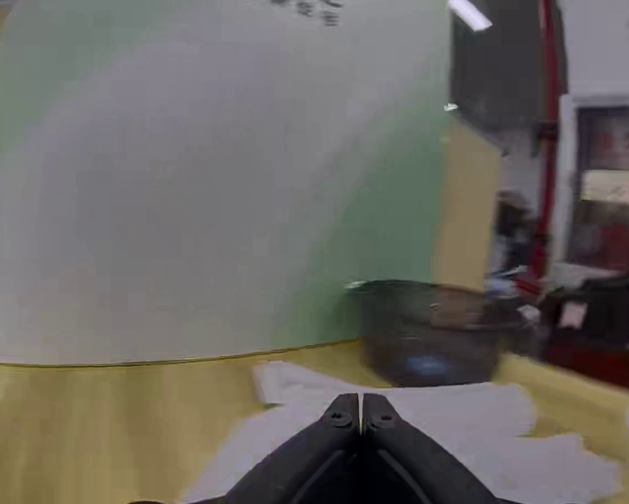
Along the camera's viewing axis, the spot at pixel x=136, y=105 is 0.456m out.
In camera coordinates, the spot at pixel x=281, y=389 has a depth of 0.442m.
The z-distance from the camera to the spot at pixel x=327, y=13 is 0.608m.
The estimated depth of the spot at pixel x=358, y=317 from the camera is 0.742m.
